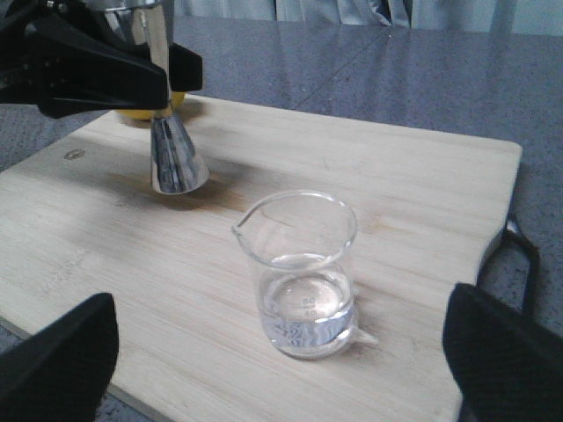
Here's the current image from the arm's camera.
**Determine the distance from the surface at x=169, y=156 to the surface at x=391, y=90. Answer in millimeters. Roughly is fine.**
275 mm.

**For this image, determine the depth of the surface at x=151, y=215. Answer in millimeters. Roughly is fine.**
283 mm.

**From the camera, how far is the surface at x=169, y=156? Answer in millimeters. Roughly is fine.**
274 mm.

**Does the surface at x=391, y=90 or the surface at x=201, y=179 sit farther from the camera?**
The surface at x=391, y=90.

